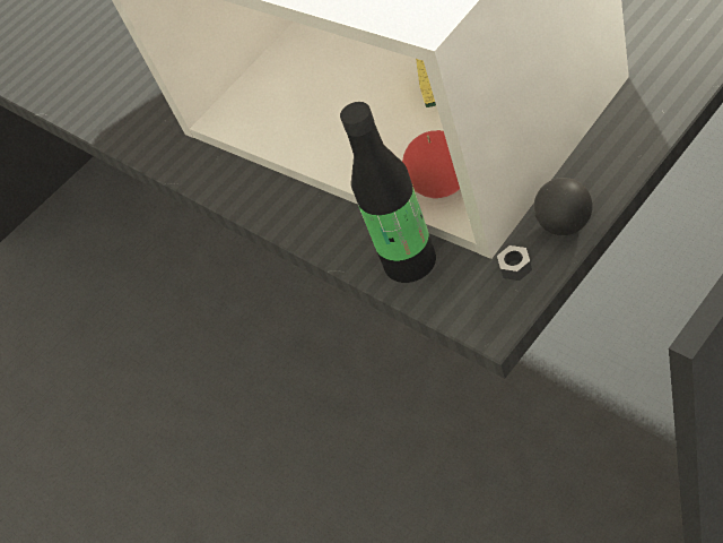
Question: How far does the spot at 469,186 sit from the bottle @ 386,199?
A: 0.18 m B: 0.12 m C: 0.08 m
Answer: C

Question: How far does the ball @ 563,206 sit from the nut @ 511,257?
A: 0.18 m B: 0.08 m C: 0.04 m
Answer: B

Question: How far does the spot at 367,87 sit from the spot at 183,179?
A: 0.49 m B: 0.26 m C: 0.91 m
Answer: B

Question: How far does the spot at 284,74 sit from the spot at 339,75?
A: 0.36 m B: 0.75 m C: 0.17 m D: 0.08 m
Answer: D

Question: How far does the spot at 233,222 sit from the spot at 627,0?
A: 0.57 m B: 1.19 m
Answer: A

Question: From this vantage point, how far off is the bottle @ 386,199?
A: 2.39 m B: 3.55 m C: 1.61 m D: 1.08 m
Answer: D

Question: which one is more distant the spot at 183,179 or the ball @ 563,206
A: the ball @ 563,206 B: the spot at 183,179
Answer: B

